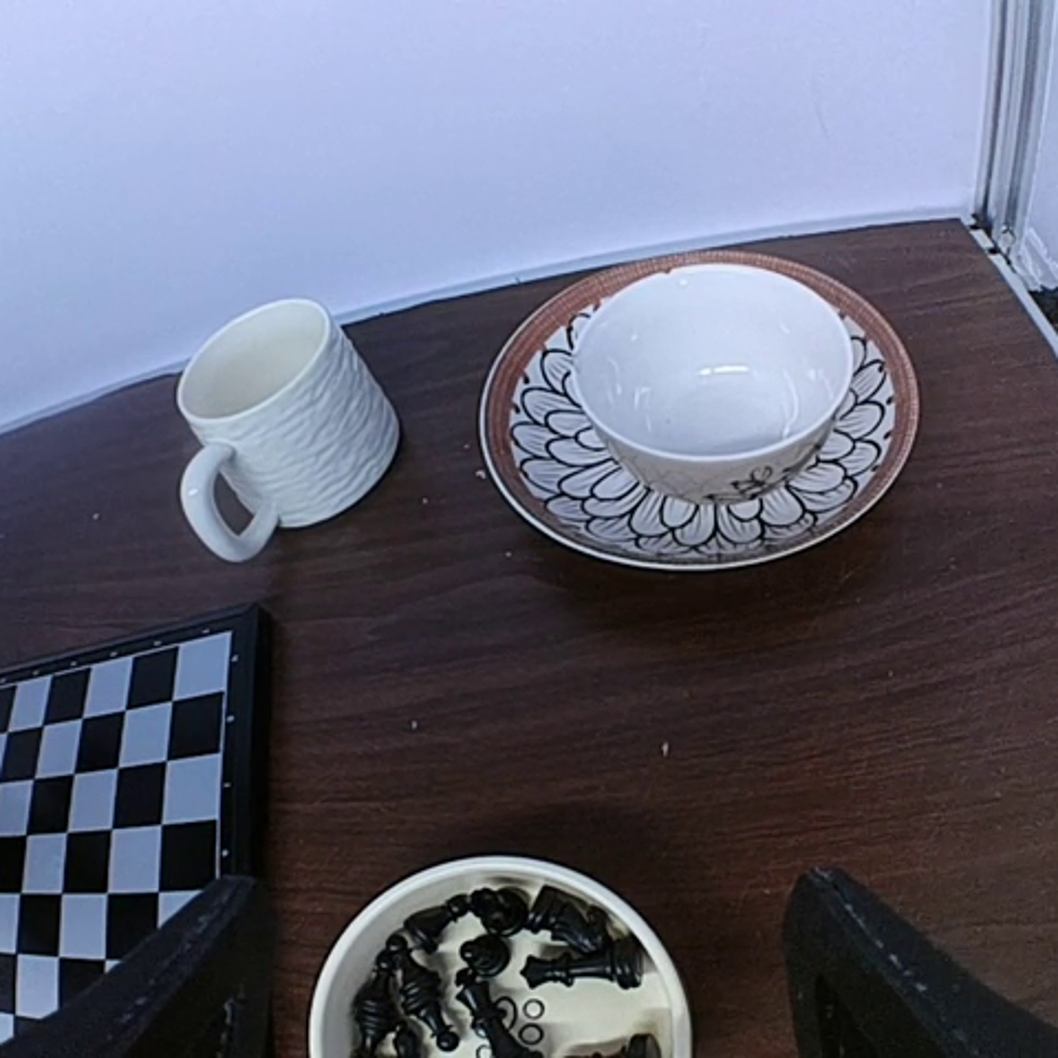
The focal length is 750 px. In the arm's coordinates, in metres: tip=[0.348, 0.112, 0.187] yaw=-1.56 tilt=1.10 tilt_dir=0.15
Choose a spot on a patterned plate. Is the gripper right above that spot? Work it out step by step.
Patterned plate: at (547, 461)
Spot straight below the gripper: (656, 977)
Error right in the image ≈ -0.030 m
Error up in the image ≈ 0.230 m
Image right, in the arm's axes = (cos(yaw), sin(yaw)) = (cos(-1.56), sin(-1.56)) = (0.011, -1.000)
Image up, in the arm's axes = (-sin(yaw), cos(yaw)) = (1.000, 0.011)
Move = error right · image right + error up · image up = -0.030 · (0.011, -1.000) + 0.230 · (1.000, 0.011) = (0.230, 0.033) m
Target = tip + move = (0.348, 0.112) + (0.230, 0.033) = (0.578, 0.145) m
Distance to move = √(0.230² + 0.033²) = 0.232 m
Lined up (within 0.02 m)? 0.232 ≥ 0.02, so no
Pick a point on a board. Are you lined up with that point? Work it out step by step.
Board: at (106, 799)
Spot straight below the gripper: (656, 977)
Error right in the image ≈ -0.250 m
Error up in the image ≈ 0.073 m
Image right, in the arm's axes = (cos(yaw), sin(yaw)) = (cos(-1.56), sin(-1.56)) = (0.011, -1.000)
Image up, in the arm's axes = (-sin(yaw), cos(yaw)) = (1.000, 0.011)
Move = error right · image right + error up · image up = -0.250 · (0.011, -1.000) + 0.073 · (1.000, 0.011) = (0.070, 0.251) m
Target = tip + move = (0.348, 0.112) + (0.070, 0.251) = (0.418, 0.363) m
Distance to move = √(0.070² + 0.251²) = 0.261 m
Lined up (within 0.02 m)? 0.261 ≥ 0.02, so no
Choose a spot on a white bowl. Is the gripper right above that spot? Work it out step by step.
White bowl: at (715, 369)
Spot straight below the gripper: (656, 977)
Error right in the image ≈ 0.057 m
Error up in the image ≈ 0.251 m
Image right, in the arm's axes = (cos(yaw), sin(yaw)) = (cos(-1.56), sin(-1.56)) = (0.011, -1.000)
Image up, in the arm's axes = (-sin(yaw), cos(yaw)) = (1.000, 0.011)
Move = error right · image right + error up · image up = 0.057 · (0.011, -1.000) + 0.251 · (1.000, 0.011) = (0.252, -0.054) m
Target = tip + move = (0.348, 0.112) + (0.252, -0.054) = (0.600, 0.058) m
Distance to move = √(0.252² + (-0.054)²) = 0.258 m
Lined up (within 0.02 m)? 0.258 ≥ 0.02, so no
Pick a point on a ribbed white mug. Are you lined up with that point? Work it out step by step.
Ribbed white mug: at (289, 413)
Spot straight below the gripper: (656, 977)
Error right in the image ≈ -0.140 m
Error up in the image ≈ 0.240 m
Image right, in the arm's axes = (cos(yaw), sin(yaw)) = (cos(-1.56), sin(-1.56)) = (0.011, -1.000)
Image up, in the arm's axes = (-sin(yaw), cos(yaw)) = (1.000, 0.011)
Move = error right · image right + error up · image up = -0.140 · (0.011, -1.000) + 0.240 · (1.000, 0.011) = (0.238, 0.143) m
Target = tip + move = (0.348, 0.112) + (0.238, 0.143) = (0.586, 0.255) m
Distance to move = √(0.238² + 0.143²) = 0.278 m
Lined up (within 0.02 m)? 0.278 ≥ 0.02, so no
